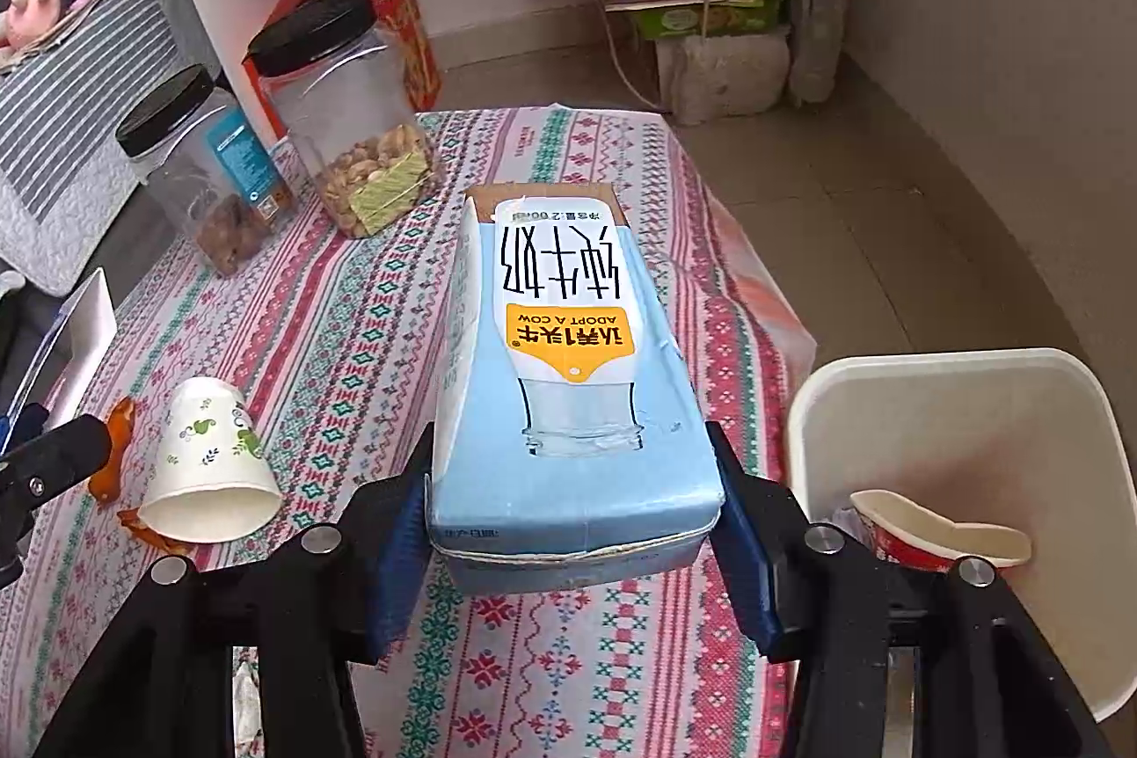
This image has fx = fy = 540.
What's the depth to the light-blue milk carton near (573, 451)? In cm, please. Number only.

9.8

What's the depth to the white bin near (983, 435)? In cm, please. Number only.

29.0

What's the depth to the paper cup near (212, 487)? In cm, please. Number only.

21.7

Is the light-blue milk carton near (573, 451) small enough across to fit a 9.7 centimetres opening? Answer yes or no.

yes

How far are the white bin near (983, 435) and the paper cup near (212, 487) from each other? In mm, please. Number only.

473

